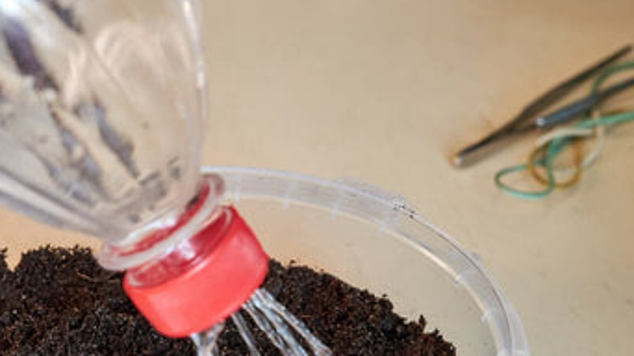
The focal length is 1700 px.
The camera is separated from the surface at (312, 195) by 49.3 cm.
The perforated red cap located at (201, 279) has a depth from the camera of 38.0 cm.
The surface at (369, 325) has a depth from the camera of 46.3 cm.
The surface at (75, 169) lies at roughly 37.8 cm from the camera.
